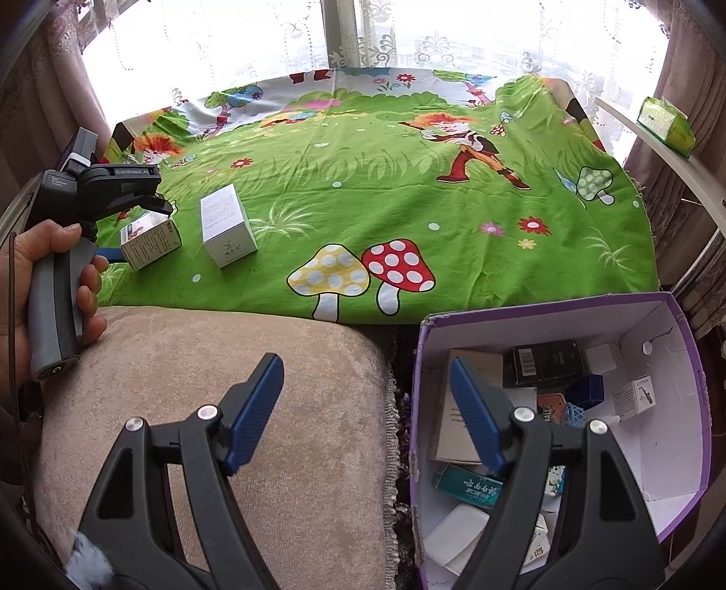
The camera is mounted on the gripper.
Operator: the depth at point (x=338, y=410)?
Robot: About 5.3 in from the camera.
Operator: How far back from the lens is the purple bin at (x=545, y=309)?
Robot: The purple bin at (x=545, y=309) sits about 7.1 in away.
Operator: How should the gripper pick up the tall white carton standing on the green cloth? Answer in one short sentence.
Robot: Grip it gently by two opposite sides so the carton isn't crushed.
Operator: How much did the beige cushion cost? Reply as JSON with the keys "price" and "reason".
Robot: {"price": null, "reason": "The photo can't show what the cushion cost."}
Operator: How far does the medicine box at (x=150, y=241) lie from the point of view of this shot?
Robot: The camera is 9.1 in from the medicine box at (x=150, y=241).
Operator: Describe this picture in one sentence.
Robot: A hand holds a gripper device near small boxes on a green cartoon-print cloth by a curtained window, with a beige cushion and an open purple-edged box of packages in front.
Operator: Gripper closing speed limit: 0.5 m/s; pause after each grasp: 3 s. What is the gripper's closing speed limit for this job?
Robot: 0.5 m/s
